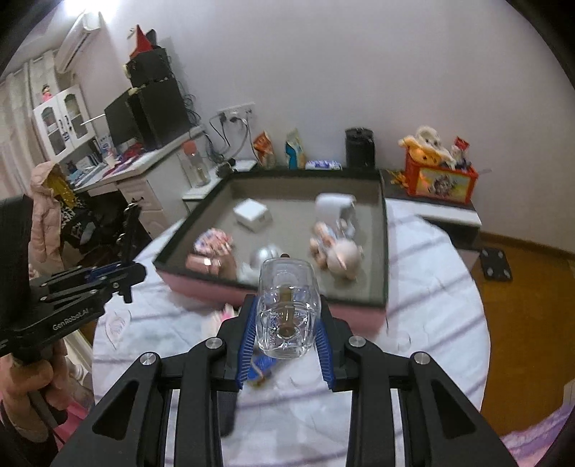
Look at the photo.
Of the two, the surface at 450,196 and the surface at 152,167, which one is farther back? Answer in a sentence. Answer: Checking the surface at 450,196 against the surface at 152,167, the farther from the camera turns out to be the surface at 152,167.
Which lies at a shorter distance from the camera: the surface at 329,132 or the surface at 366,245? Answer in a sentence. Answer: In the comparison between the surface at 329,132 and the surface at 366,245, the closer to the camera is the surface at 366,245.
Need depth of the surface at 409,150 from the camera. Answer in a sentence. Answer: Measured from the camera, the surface at 409,150 is 75.3 centimeters away.
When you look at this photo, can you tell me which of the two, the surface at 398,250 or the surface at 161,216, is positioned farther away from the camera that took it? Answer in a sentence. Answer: Comparing the surface at 161,216 and the surface at 398,250, the more distant object is the surface at 161,216.
